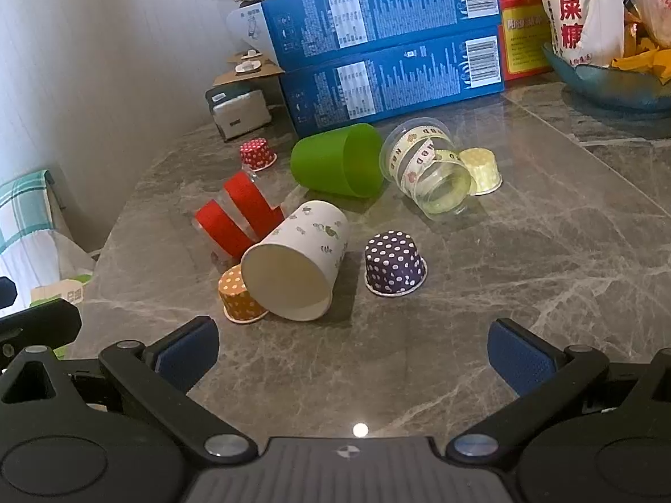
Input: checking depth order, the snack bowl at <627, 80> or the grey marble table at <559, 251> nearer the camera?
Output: The grey marble table is in front.
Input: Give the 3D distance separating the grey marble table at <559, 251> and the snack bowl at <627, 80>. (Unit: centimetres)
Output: Somewhere around 24.1 cm.
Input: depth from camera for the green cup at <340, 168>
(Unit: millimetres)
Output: Around 392 mm.
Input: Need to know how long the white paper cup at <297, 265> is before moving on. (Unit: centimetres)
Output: Probably 9.4 cm.
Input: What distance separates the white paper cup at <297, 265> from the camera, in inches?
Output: Around 11.2 in.
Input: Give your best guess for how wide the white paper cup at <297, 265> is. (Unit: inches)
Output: Maybe 2.4 in.
